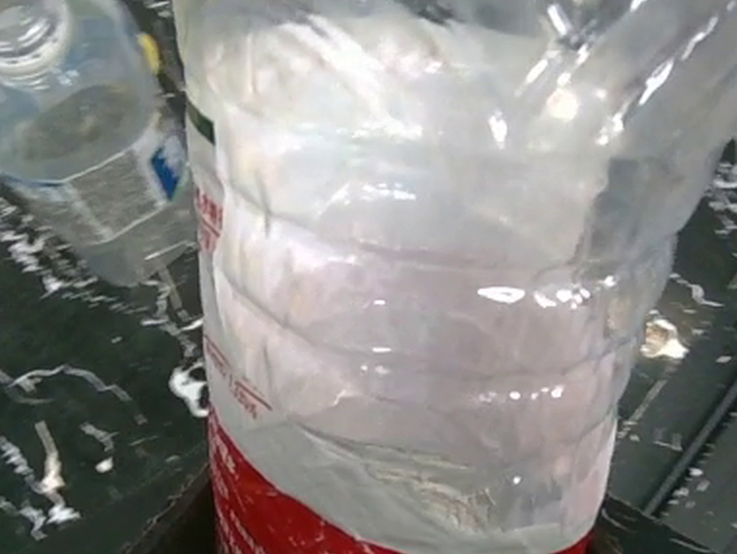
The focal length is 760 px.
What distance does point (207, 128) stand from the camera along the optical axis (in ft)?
0.242

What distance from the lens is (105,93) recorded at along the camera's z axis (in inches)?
9.97

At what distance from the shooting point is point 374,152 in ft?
0.222

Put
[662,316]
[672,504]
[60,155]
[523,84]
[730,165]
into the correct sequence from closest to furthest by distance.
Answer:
[523,84] < [60,155] < [672,504] < [662,316] < [730,165]

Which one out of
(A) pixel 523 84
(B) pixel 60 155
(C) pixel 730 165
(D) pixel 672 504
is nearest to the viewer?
(A) pixel 523 84

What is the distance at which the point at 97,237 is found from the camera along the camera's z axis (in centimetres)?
31.7

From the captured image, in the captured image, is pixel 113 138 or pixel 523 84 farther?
pixel 113 138

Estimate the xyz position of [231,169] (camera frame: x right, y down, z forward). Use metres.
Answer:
(-0.013, -0.010, 0.072)

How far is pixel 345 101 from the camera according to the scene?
68 millimetres

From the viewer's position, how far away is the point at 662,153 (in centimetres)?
6.9

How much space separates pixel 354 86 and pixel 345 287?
0.018m

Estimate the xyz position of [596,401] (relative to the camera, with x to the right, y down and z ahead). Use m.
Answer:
(0.024, 0.013, 0.076)

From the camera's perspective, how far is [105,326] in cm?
39.2

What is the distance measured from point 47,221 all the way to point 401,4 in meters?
0.267

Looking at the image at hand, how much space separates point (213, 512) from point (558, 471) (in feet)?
0.190

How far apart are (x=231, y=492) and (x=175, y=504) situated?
0.054ft

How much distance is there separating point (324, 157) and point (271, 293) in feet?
0.045

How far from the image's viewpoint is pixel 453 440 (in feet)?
0.239

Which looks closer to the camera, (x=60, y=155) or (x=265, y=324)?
(x=265, y=324)

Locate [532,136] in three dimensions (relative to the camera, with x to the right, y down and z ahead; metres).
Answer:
(0.014, -0.012, 0.066)

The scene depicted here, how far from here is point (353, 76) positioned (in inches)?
2.68

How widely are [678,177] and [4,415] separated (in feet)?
1.239

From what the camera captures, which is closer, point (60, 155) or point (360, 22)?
point (360, 22)
